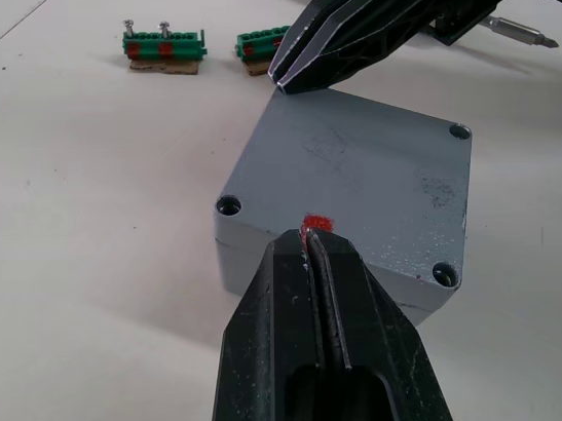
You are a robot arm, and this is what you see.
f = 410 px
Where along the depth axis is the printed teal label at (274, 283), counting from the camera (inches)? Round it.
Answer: not in view
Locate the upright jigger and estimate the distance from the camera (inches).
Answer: not in this picture
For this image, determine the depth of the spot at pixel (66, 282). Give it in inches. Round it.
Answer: 6 inches
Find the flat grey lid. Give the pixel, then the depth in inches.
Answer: (358, 169), 5 inches
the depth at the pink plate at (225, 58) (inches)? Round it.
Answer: pink plate not found
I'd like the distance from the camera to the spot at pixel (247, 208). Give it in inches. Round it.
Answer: 5 inches
